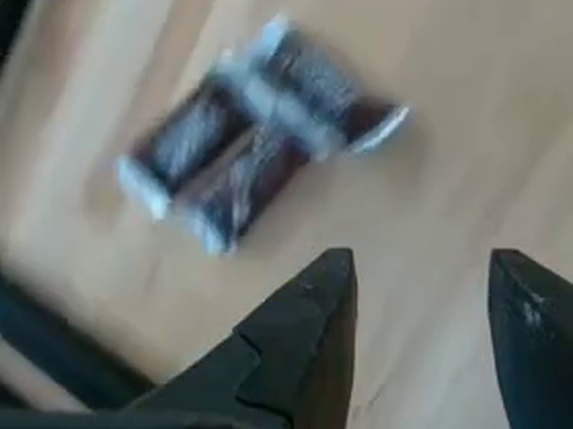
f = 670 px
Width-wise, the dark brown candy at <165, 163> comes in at 28 mm.
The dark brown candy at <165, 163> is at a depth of 302 mm.
